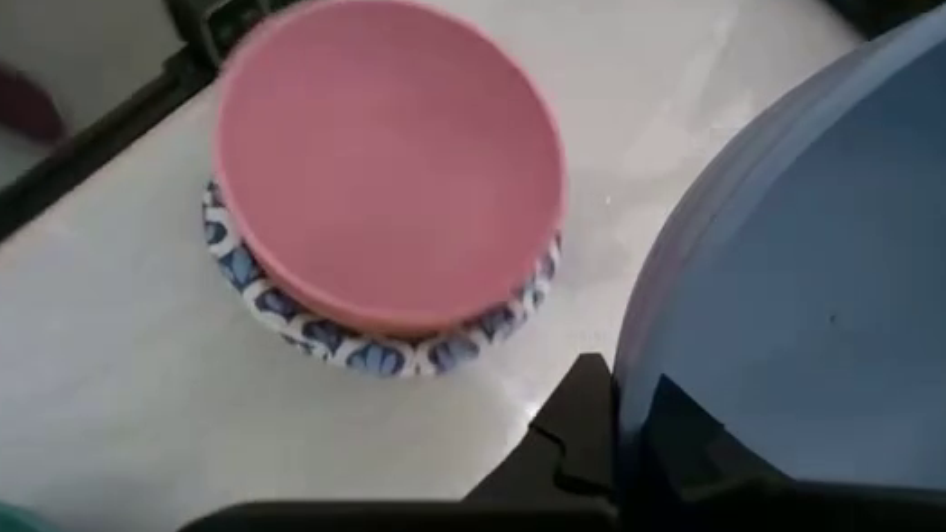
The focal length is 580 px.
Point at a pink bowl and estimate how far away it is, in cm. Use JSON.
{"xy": [389, 159], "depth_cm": 26.8}
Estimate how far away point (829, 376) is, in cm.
13.4
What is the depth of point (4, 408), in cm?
29.1
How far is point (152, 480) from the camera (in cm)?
30.5
